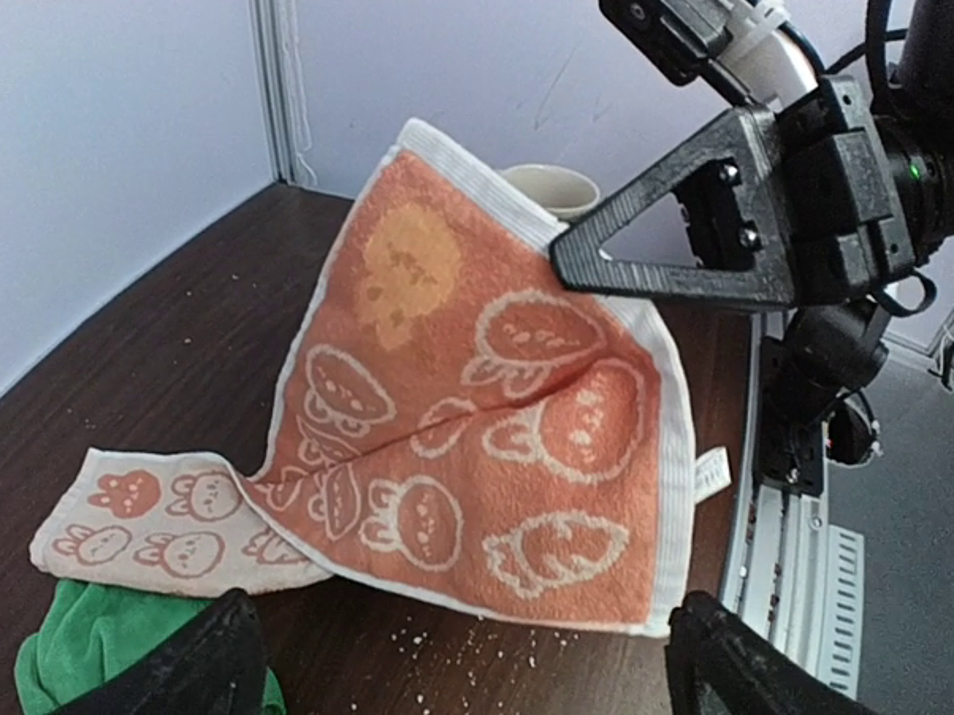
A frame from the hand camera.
As seen in the picture, which way should the gripper move horizontally to close the gap between itself and the green towel seen at [100, 628]?
Options: right | left
Answer: left
Moving the pinkish-beige printed towel seen at [480, 449] toward the green towel seen at [100, 628]: is that a move to the left or to the right in this view?
Options: left | right
Answer: left
Moving 0.2 meters along the pointing direction, do the gripper's fingertips overshoot the green towel seen at [100, 628]?
Options: No | Yes
Answer: Yes
what vertical direction in the picture gets the gripper away from the green towel seen at [100, 628], down or up?
Options: up | down
Answer: up
